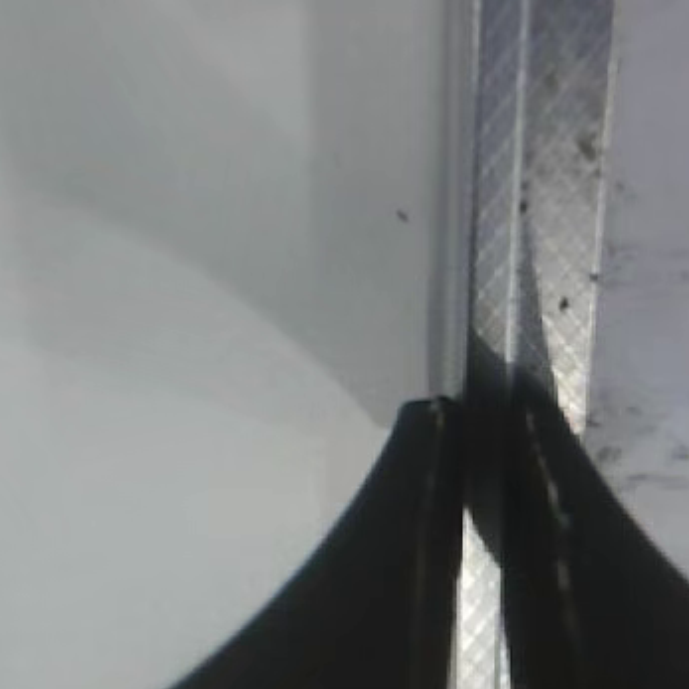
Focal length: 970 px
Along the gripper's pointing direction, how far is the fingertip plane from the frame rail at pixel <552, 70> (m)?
0.021 m.
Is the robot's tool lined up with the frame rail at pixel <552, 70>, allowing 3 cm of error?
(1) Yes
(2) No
(2)
